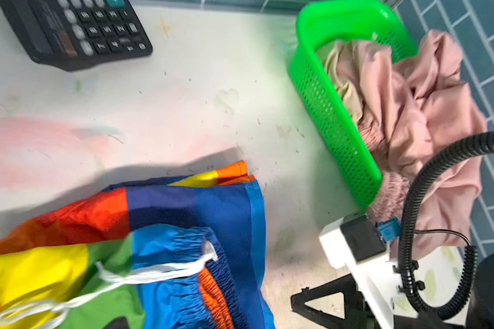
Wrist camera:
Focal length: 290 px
Q1. To put the white drawstring where the black calculator is, should it go right or left in the photo?
A1. left

Q2. Which vertical direction in the frame gets the white drawstring over to the black calculator?
A2. up

Q3. would the gripper's fingertips end up short of the black calculator after going 20 cm forward?
A3. Yes.

Q4. Would 6.8 cm of travel straight ahead put the fingertips further forward than the white drawstring?
A4. No.

